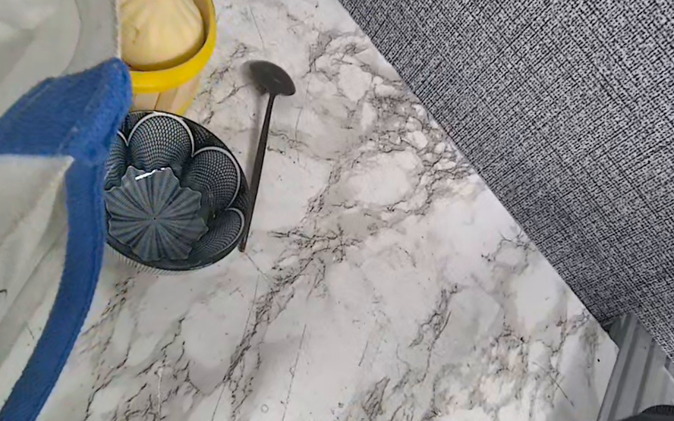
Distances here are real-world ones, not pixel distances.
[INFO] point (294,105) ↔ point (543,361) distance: 14.4 in
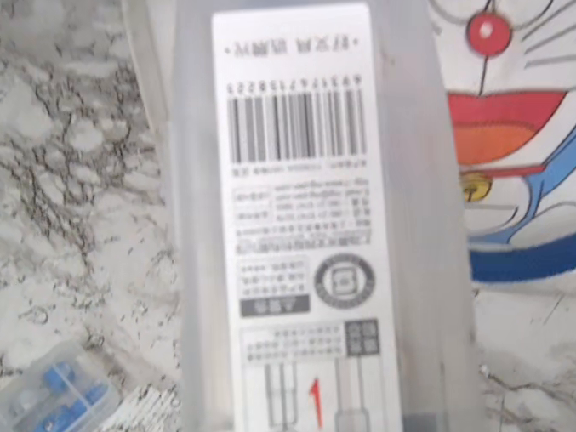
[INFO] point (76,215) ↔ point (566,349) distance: 12.0 in
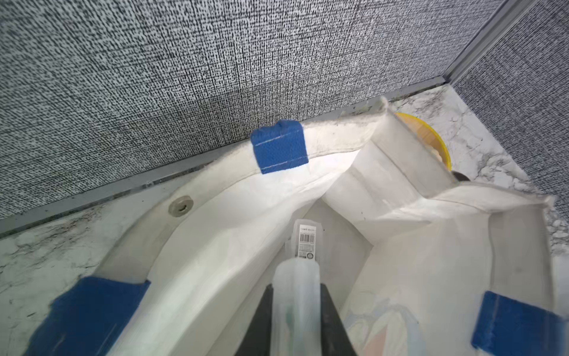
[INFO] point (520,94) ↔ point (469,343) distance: 24.5 in
